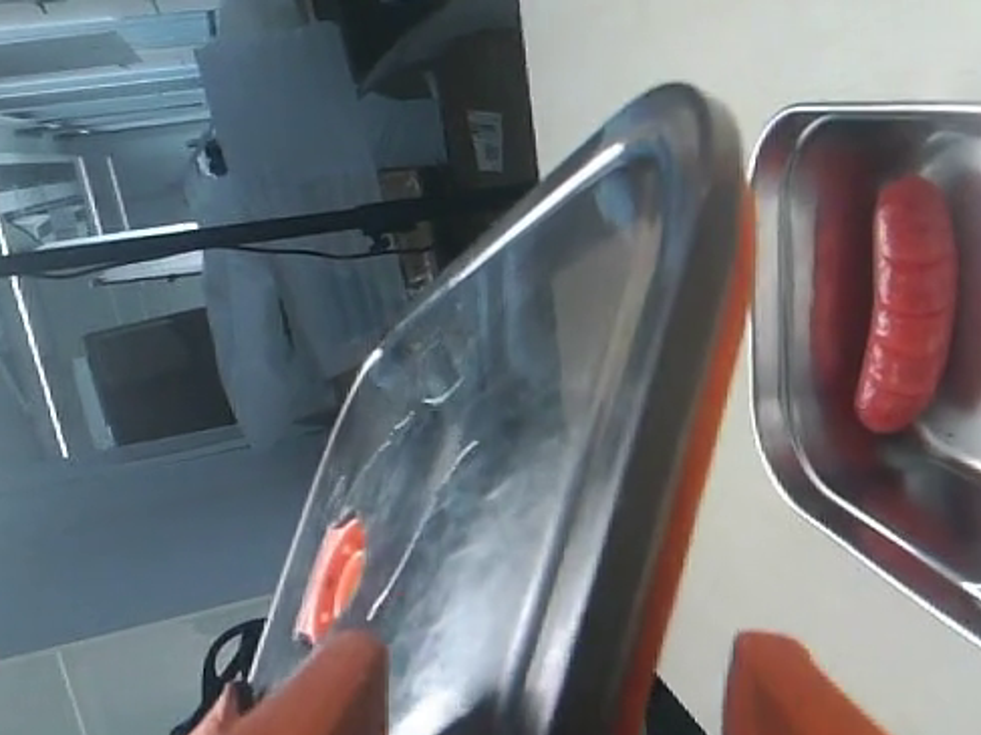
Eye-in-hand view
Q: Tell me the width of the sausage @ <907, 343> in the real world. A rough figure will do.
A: roughly 1 inch
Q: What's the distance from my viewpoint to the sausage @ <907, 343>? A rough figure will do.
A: It's about 14 inches away.
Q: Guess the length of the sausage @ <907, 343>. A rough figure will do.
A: About 4 inches, I think.
